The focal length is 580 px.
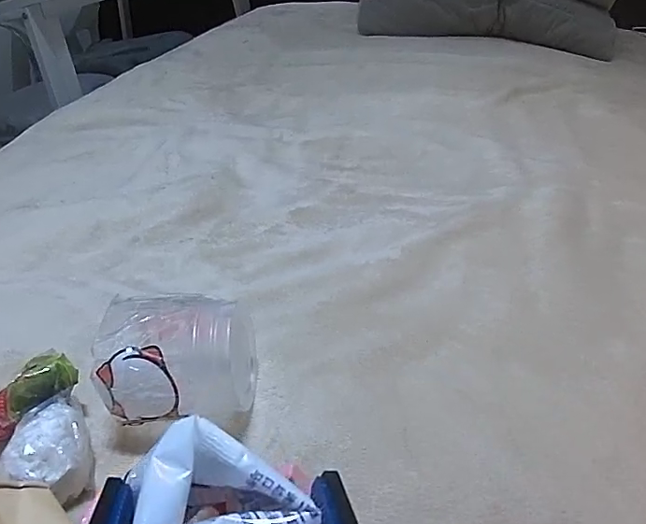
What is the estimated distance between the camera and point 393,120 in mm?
700

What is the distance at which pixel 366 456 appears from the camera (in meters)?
0.275

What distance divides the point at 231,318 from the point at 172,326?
2.9cm

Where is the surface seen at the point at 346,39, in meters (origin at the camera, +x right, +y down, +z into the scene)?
(0.068, -0.504, 1.238)

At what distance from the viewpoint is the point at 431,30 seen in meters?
1.247

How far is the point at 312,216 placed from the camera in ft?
1.594

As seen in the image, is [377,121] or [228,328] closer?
[228,328]

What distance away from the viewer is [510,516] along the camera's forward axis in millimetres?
241

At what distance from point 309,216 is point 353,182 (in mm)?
79

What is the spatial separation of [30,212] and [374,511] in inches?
19.14

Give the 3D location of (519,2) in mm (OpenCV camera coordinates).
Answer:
(460, -593, 1157)

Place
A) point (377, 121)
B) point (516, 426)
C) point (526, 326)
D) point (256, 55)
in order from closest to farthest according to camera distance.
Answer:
point (516, 426)
point (526, 326)
point (377, 121)
point (256, 55)

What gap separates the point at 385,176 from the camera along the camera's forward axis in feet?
1.821

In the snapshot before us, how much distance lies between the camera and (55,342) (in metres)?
0.360

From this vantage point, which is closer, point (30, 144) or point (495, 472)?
point (495, 472)

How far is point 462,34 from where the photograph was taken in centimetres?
122.9

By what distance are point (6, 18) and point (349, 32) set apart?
0.788 metres
